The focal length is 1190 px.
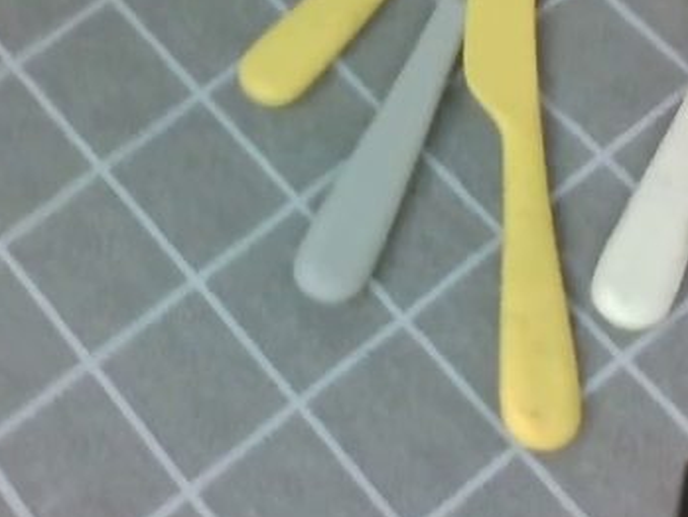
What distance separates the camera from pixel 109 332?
13.58 inches

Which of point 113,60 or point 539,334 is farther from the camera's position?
point 113,60

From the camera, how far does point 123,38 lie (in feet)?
1.22

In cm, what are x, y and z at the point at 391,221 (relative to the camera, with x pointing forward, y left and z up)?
(34.9, -1.4, 1.1)

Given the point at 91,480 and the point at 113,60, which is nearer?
the point at 91,480

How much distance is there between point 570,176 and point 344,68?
76 mm

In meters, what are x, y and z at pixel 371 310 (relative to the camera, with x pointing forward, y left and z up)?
(0.346, -0.008, -0.015)

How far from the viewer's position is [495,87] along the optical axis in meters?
0.35

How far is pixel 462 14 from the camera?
365mm

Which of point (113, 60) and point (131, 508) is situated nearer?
point (131, 508)

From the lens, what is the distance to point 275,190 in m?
0.36

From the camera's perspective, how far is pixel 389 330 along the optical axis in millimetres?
344

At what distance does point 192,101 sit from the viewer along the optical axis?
36.6 centimetres

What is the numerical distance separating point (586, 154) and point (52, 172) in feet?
0.53

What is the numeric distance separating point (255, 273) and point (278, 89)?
0.06m

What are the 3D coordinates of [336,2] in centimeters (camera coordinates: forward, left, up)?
(36.9, 0.2, 7.9)

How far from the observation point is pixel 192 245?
0.35m

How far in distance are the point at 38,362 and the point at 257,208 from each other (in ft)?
0.26

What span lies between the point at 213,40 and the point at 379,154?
6.7cm

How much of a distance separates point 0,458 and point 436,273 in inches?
5.29

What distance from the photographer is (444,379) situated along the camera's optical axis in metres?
0.34
